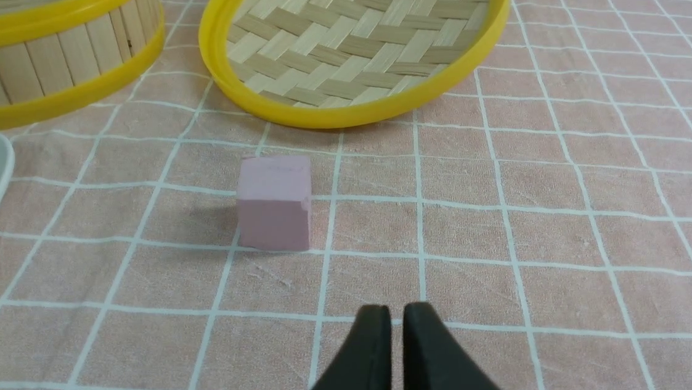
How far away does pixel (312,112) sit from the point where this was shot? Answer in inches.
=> Maybe 13.9 in.
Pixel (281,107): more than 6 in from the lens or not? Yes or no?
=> Yes
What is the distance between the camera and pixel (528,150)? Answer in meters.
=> It's roughly 0.354 m from the lens.
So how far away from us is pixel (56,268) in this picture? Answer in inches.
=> Estimated at 11.0 in.
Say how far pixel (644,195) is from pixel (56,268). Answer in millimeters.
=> Somewhere around 320 mm.
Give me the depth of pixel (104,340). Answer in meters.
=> Roughly 0.249 m.
